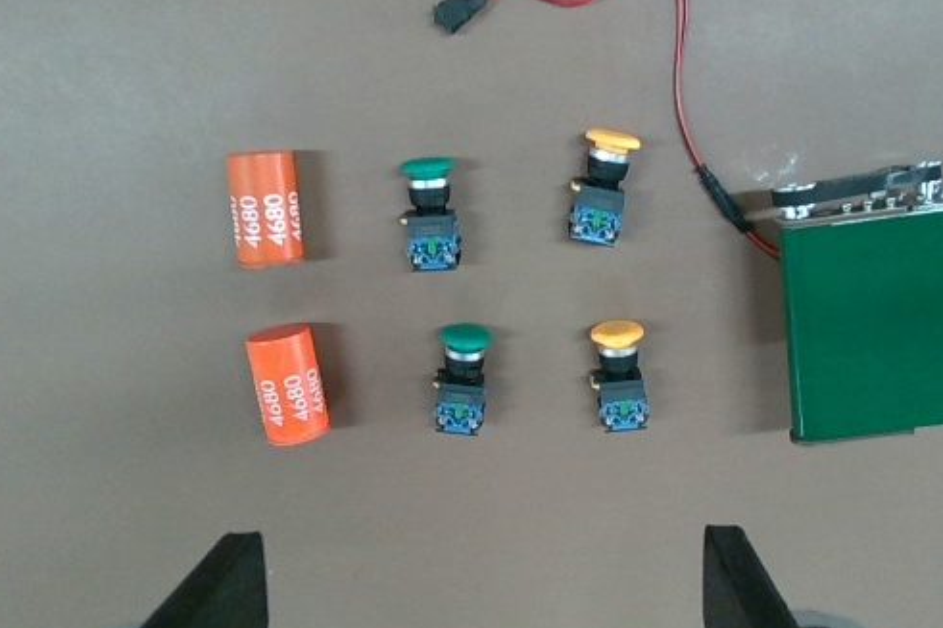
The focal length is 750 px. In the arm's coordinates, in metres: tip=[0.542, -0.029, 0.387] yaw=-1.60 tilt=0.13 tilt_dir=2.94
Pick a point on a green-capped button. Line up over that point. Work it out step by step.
Green-capped button: at (463, 338)
Where the gripper would land: (533, 232)
Gap right in the picture ≈ -0.052 m
Gap up in the picture ≈ -0.073 m
Picture right, in the arm's axes = (cos(yaw), sin(yaw)) = (cos(-1.60), sin(-1.60)) = (-0.029, -1.000)
Picture up, in the arm's axes = (-sin(yaw), cos(yaw)) = (1.000, -0.029)
Move = gap right * picture right + gap up * picture up = -0.052 * (-0.029, -1.000) + (-0.073) * (1.000, -0.029) = (-0.071, 0.054) m
Goal = tip + move = (0.542, -0.029) + (-0.071, 0.054) = (0.471, 0.025) m
Length of the move = sqrt((-0.071)^2 + 0.054^2) = 0.089 m
Already lined up (within 0.02 m)? 0.089 >= 0.02, so no
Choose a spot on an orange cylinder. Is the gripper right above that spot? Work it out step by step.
Orange cylinder: at (264, 189)
Where the gripper would land: (533, 232)
Gap right in the picture ≈ -0.183 m
Gap up in the picture ≈ 0.041 m
Picture right, in the arm's axes = (cos(yaw), sin(yaw)) = (cos(-1.60), sin(-1.60)) = (-0.029, -1.000)
Picture up, in the arm's axes = (-sin(yaw), cos(yaw)) = (1.000, -0.029)
Move = gap right * picture right + gap up * picture up = -0.183 * (-0.029, -1.000) + 0.041 * (1.000, -0.029) = (0.046, 0.182) m
Goal = tip + move = (0.542, -0.029) + (0.046, 0.182) = (0.588, 0.153) m
Length of the move = sqrt(0.046^2 + 0.182^2) = 0.188 m
Lined up (within 0.02 m)? 0.188 >= 0.02, so no
